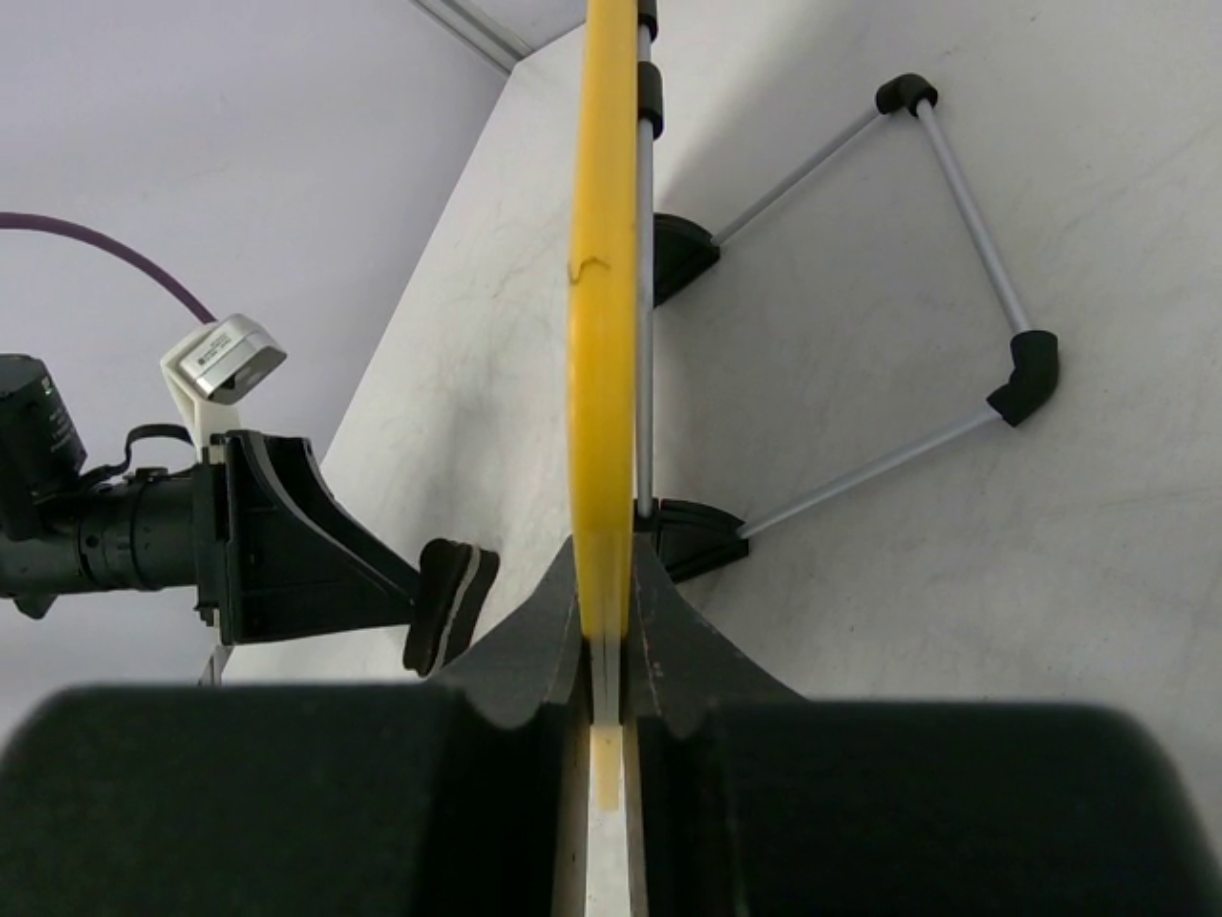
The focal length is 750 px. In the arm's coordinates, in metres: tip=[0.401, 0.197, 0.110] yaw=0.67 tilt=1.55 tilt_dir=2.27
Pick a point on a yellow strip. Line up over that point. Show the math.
Yellow strip: at (600, 262)
Spot straight below the gripper: (881, 676)
Offset right in the image ~ 0.064 m, ignoring height (the point only appears left of the landing spot because of the viewpoint)
Offset up in the image ~ -0.018 m, ignoring height (the point only appears above the landing spot because of the viewpoint)
Image right, in the arm's axes = (cos(yaw), sin(yaw)) = (cos(0.67), sin(0.67)) = (0.784, 0.621)
Image up, in the arm's axes = (-sin(yaw), cos(yaw)) = (-0.621, 0.784)
Move = offset right * image right + offset up * image up = 0.064 * (0.784, 0.621) + (-0.018) * (-0.621, 0.784) = (0.061, 0.026) m
Goal = tip + move = (0.401, 0.197) + (0.061, 0.026) = (0.462, 0.223) m
Length of the move = sqrt(0.061**2 + 0.026**2) = 0.066 m
Lined up to begin with (within 0.02 m)? 0.066 >= 0.02, so no
